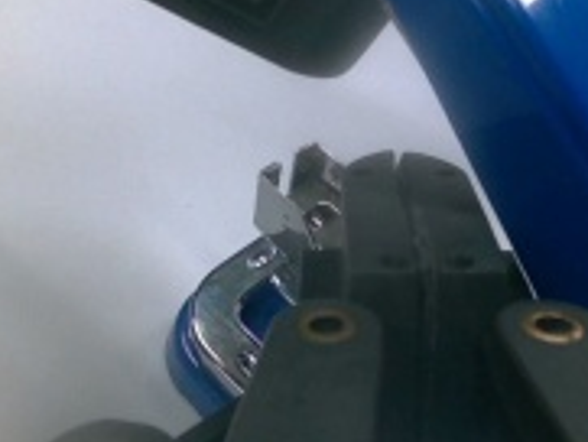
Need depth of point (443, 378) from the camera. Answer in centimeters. 7.4
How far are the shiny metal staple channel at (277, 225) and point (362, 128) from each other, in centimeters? 8.7
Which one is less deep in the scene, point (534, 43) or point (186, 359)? point (534, 43)
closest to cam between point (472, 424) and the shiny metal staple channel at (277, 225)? point (472, 424)
